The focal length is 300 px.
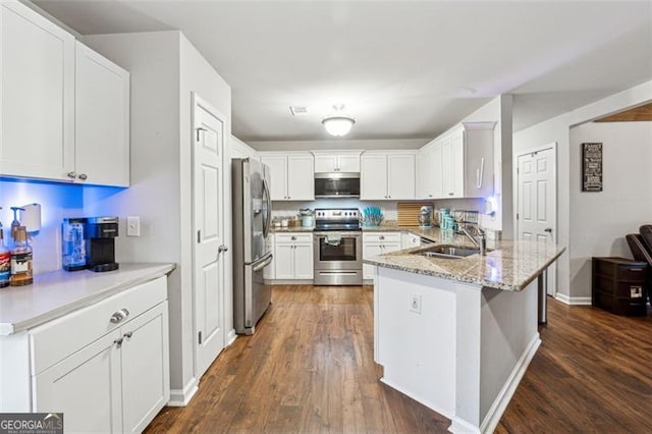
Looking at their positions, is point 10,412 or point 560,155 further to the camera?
point 560,155

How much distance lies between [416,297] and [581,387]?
1.40 m

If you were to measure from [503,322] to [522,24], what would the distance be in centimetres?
198

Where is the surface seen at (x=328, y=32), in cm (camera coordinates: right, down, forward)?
(2, -128, 207)

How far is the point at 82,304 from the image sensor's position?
4.03 feet

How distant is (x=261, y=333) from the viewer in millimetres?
3041

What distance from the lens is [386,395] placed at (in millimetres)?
2020

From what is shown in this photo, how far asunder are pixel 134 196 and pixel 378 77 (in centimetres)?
227

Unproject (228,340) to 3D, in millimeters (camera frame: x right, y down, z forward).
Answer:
(-909, 1157, 2795)

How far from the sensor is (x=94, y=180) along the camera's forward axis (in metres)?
1.73

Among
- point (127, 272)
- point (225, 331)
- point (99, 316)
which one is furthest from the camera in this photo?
point (225, 331)

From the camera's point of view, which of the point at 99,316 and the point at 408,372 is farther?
the point at 408,372

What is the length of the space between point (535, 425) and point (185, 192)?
2.60 m

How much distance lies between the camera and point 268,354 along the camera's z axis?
2621mm

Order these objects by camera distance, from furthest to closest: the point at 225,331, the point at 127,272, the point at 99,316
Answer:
the point at 225,331, the point at 127,272, the point at 99,316

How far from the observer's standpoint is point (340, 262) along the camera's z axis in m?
4.82

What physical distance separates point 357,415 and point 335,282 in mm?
2989

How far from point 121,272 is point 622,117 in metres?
5.50

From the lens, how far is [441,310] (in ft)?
5.87

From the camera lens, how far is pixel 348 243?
4824 mm

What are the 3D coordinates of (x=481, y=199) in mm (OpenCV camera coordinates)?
(2036, -234, 3920)

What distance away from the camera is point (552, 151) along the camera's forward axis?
4062mm

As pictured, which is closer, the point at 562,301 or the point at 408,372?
the point at 408,372
